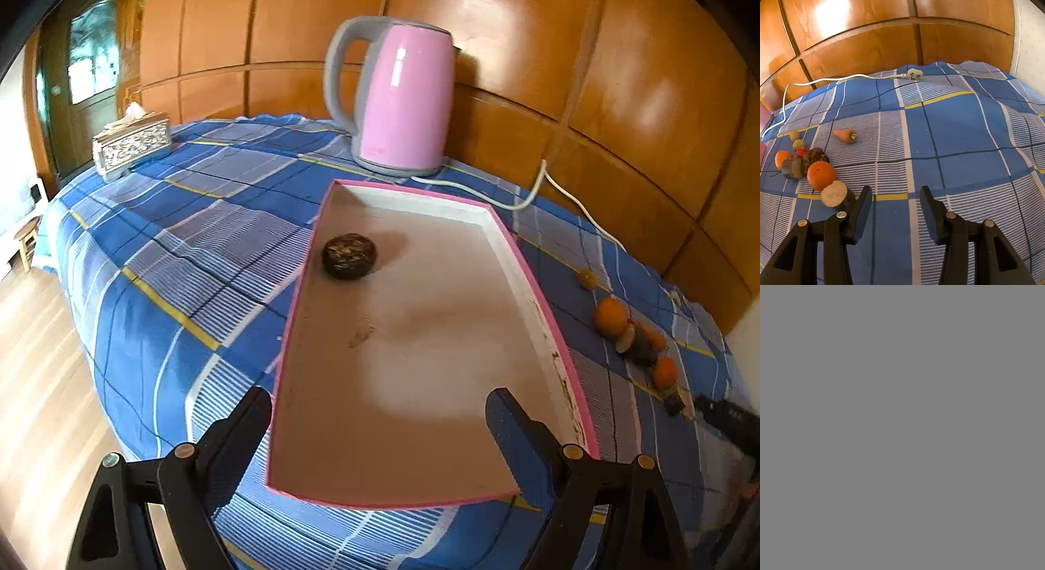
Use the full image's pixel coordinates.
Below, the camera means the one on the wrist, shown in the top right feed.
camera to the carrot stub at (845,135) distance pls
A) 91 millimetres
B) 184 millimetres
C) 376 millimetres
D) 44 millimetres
B

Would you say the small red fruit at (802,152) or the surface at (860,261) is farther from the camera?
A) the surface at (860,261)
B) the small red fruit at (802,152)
B

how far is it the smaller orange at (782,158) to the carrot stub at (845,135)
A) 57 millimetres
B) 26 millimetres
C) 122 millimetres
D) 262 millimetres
C

